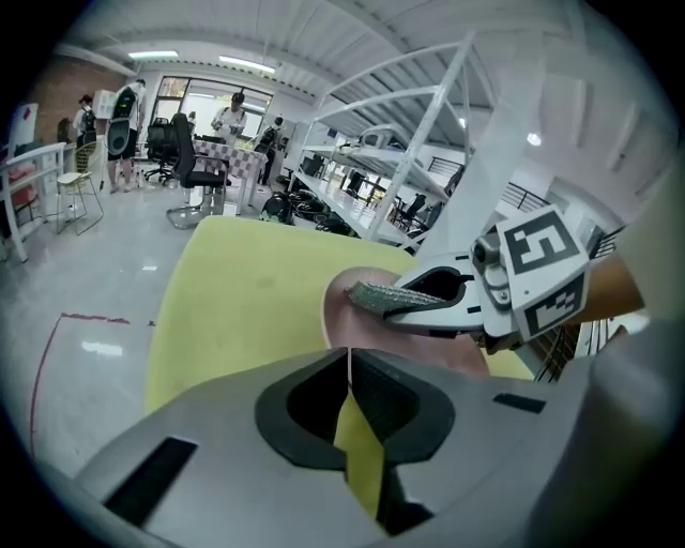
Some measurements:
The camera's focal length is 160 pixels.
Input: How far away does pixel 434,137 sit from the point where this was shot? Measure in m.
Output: I'd say 1.006 m.
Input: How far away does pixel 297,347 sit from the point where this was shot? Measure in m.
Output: I'd say 0.149 m.
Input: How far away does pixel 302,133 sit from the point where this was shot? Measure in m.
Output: I'd say 3.890 m.
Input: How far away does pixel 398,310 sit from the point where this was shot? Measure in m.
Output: I'd say 0.171 m.
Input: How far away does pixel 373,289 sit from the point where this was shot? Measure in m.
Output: I'd say 0.166 m.
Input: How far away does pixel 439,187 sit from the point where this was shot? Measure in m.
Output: I'd say 0.872 m.
